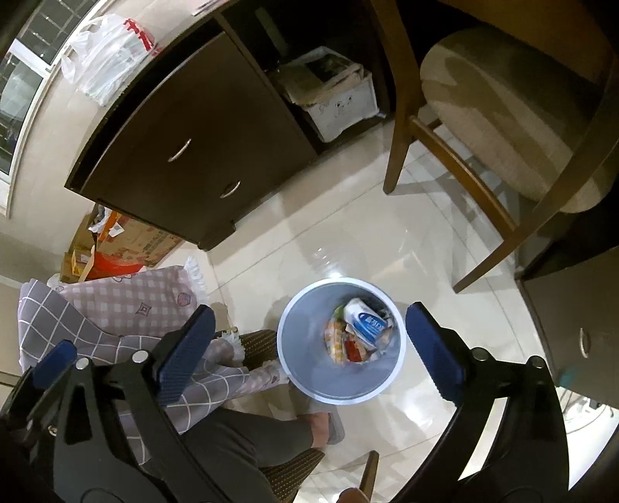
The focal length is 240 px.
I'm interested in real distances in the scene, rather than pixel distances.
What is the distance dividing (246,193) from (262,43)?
0.587 meters

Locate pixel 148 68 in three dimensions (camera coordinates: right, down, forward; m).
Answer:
(-0.332, -0.346, 0.305)

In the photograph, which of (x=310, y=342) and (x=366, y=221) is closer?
(x=310, y=342)

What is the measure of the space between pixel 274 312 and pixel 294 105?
2.139 ft

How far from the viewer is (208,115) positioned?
0.473 m

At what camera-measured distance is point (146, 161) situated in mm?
476

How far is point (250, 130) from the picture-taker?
57.2 centimetres

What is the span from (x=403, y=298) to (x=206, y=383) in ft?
1.779

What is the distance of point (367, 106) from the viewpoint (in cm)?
69.6

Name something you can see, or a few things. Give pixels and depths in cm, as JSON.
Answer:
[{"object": "blue-and-white pouch", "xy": [366, 321], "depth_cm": 54.0}, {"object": "bin", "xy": [286, 333], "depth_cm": 45.6}]

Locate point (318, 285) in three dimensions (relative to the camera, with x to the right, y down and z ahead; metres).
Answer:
(0.014, 0.087, 0.442)

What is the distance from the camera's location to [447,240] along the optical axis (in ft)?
2.011

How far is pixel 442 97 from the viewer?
0.977 feet

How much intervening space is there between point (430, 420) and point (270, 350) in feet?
1.696

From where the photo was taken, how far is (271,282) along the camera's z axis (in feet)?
2.561

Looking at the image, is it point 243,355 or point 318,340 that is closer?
point 243,355

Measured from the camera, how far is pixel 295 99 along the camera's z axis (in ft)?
2.068

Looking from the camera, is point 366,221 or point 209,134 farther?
point 366,221
